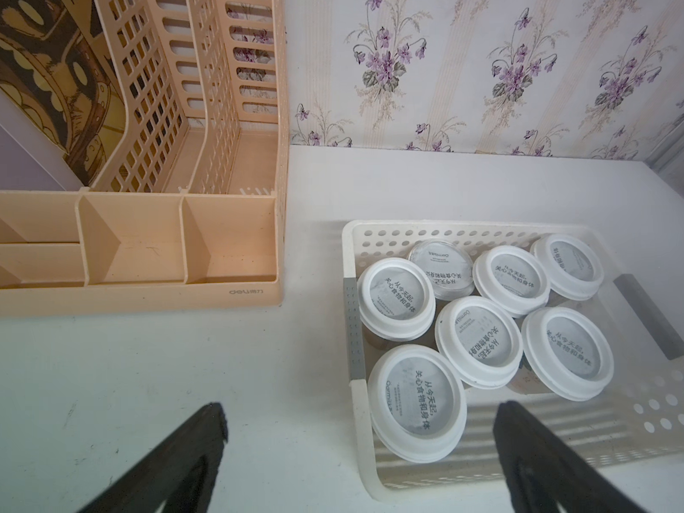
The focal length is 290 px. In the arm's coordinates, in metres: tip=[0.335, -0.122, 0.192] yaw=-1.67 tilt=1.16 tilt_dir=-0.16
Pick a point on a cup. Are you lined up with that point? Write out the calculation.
Cup: pixel (417, 402)
Going straight down, the gripper lands at: (330, 470)
Error right in the image ≈ 0.055 m
Error up in the image ≈ 0.032 m
Image right, in the arm's axes = (cos(yaw), sin(yaw)) = (cos(-1.67), sin(-1.67)) = (-0.099, -0.995)
Image up, in the arm's axes = (-sin(yaw), cos(yaw)) = (0.995, -0.099)
Move = error right · image right + error up · image up = 0.055 · (-0.099, -0.995) + 0.032 · (0.995, -0.099) = (0.026, -0.058) m
Goal = tip + move = (0.335, -0.122) + (0.026, -0.058) = (0.361, -0.180) m
Distance to move = √(0.026² + (-0.058)²) = 0.064 m
Lined up (within 0.02 m)? 0.064 ≥ 0.02, so no
